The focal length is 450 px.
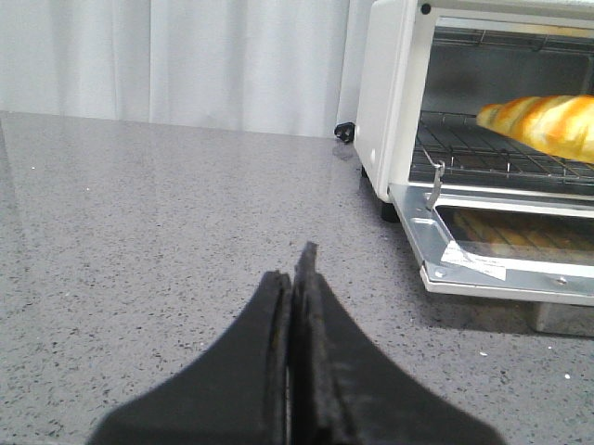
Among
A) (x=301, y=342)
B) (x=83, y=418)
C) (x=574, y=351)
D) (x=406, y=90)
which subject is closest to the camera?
(x=301, y=342)

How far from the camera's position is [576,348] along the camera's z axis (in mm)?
274

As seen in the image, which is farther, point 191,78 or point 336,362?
point 191,78

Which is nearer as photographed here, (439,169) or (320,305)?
(320,305)

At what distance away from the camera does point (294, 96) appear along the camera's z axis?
2.485 feet

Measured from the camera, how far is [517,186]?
43.1 centimetres

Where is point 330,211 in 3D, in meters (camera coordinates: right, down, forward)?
(0.033, 0.010, 0.451)

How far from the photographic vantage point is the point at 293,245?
37.4 centimetres

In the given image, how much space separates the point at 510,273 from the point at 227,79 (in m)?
0.577

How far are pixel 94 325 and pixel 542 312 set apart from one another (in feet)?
0.863

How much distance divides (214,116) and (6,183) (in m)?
0.365

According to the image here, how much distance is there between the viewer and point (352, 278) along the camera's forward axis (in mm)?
330

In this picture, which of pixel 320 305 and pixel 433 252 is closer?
pixel 320 305

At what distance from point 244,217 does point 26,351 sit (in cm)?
21.7

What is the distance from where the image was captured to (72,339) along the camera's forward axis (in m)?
0.247

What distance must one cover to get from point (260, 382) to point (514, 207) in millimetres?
379

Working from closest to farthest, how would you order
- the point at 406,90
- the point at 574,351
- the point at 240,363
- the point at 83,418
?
the point at 240,363 → the point at 83,418 → the point at 574,351 → the point at 406,90

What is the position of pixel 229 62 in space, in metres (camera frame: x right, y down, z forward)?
(-0.109, -0.224, 0.733)

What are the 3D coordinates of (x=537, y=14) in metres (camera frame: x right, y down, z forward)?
(0.181, -0.142, 0.346)

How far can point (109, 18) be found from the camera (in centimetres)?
70.3

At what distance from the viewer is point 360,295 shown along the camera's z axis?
310 millimetres

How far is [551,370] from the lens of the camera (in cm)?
25.3

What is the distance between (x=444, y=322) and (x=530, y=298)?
0.170 ft
